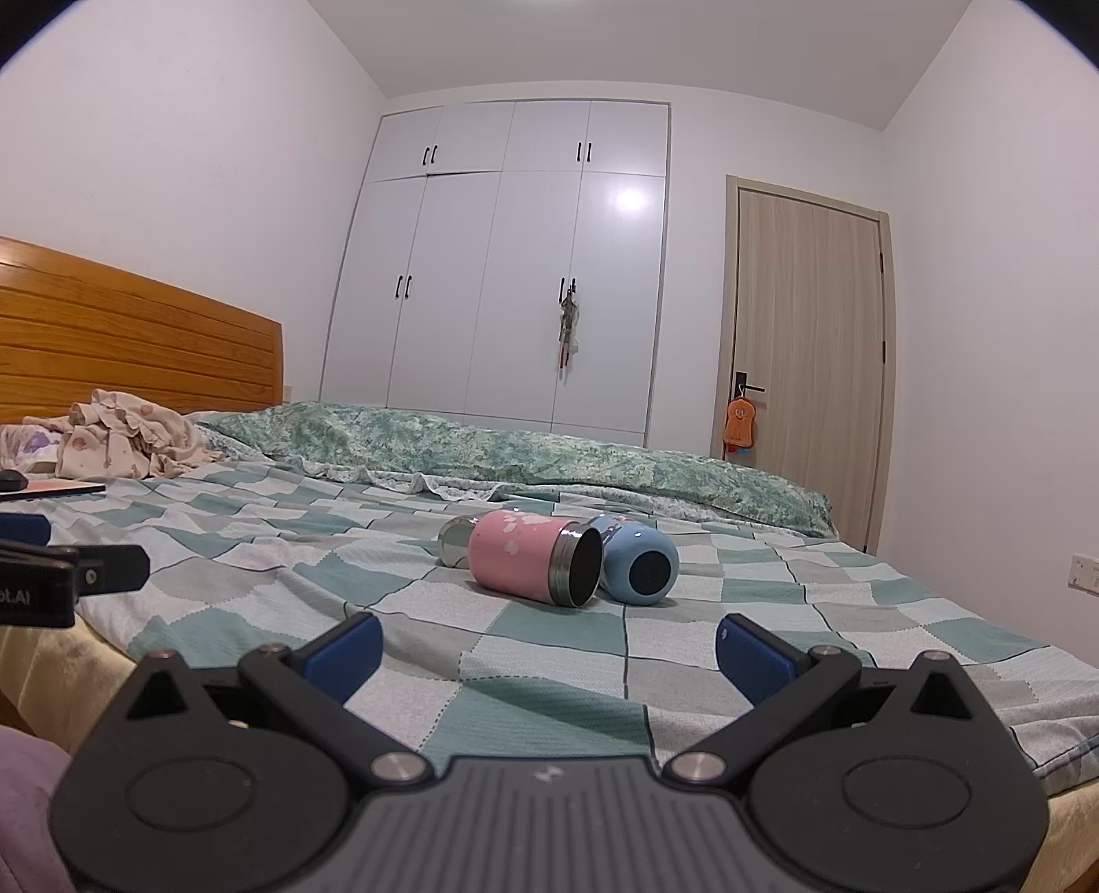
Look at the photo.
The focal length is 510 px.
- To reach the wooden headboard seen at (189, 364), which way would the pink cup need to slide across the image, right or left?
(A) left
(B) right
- A
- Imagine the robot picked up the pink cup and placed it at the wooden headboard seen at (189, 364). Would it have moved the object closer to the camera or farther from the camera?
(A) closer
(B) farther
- B
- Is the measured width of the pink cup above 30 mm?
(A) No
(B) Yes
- B
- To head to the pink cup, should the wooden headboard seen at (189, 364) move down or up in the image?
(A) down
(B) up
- A
